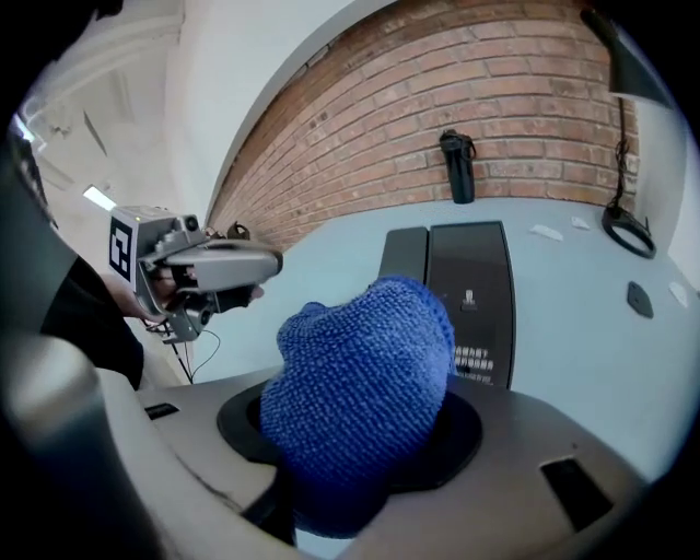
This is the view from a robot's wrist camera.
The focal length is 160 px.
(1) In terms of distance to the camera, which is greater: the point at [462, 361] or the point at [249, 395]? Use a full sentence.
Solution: Of the point at [462, 361] and the point at [249, 395], the more distant from the viewpoint is the point at [462, 361].
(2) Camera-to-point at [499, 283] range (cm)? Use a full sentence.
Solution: The depth at the point at [499, 283] is 10.5 centimeters.
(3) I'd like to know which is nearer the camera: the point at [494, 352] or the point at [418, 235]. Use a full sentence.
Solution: Of the two, the point at [494, 352] and the point at [418, 235], the one nearest the camera is the point at [494, 352].
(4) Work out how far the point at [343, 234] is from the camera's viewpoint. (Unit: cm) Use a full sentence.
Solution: From the viewpoint of this photo, the point at [343, 234] is 56.0 centimeters away.
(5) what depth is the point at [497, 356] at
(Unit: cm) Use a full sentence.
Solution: The point at [497, 356] is at a depth of 8.6 centimeters.
